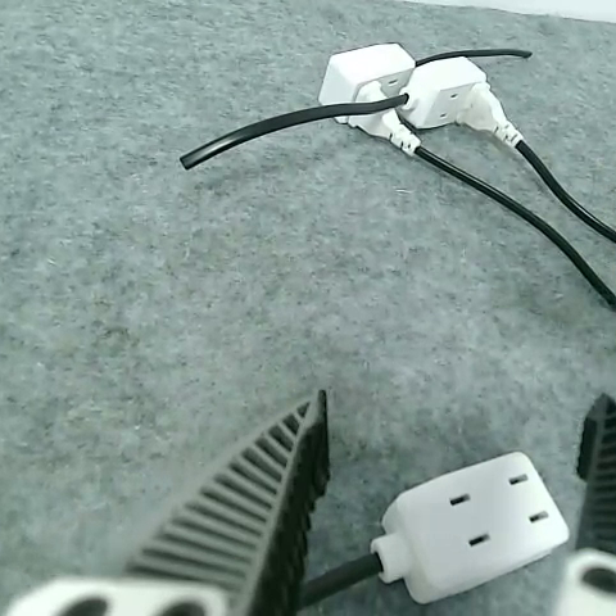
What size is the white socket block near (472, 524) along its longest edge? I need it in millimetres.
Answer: 57 mm
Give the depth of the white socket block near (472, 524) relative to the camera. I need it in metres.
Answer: 0.167 m
